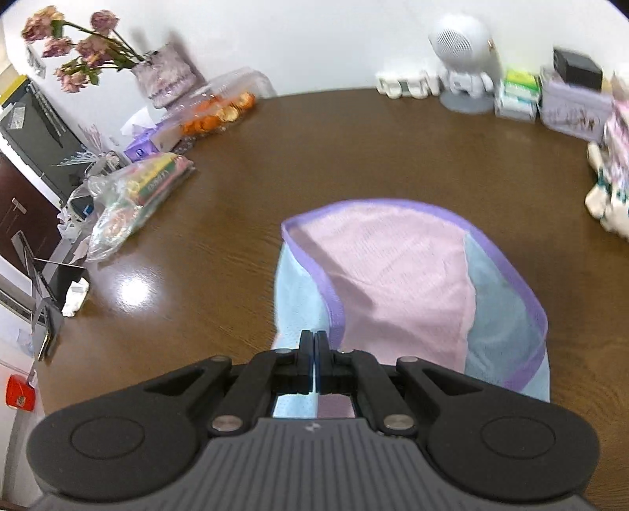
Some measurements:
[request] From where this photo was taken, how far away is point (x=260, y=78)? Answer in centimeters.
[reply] roughly 53.0 centimetres
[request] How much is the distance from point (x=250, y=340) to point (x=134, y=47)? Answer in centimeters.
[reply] roughly 91.4 centimetres
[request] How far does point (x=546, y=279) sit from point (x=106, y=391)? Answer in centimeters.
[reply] roughly 47.7 centimetres
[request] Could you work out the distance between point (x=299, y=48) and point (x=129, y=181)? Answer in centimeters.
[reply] roughly 40.5 centimetres
